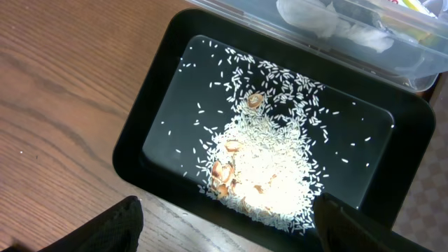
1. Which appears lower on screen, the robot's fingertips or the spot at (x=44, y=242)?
the spot at (x=44, y=242)
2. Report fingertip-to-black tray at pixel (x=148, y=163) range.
around 191 mm
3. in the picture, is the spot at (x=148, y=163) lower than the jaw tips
no
